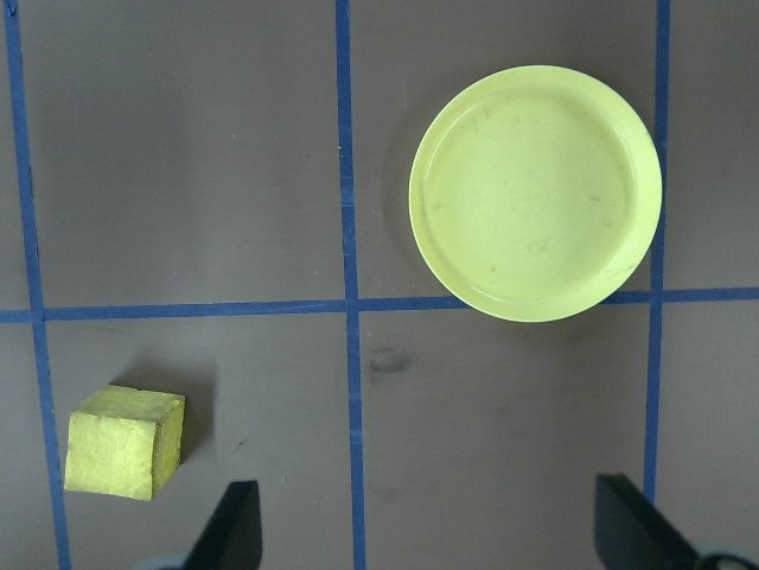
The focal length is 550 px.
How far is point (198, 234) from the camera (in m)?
0.417
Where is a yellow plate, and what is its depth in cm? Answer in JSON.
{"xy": [536, 184], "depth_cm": 41.3}
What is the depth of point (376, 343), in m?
0.430
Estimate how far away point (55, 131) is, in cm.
40.6
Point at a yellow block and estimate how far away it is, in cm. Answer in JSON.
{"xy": [125, 432], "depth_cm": 37.6}
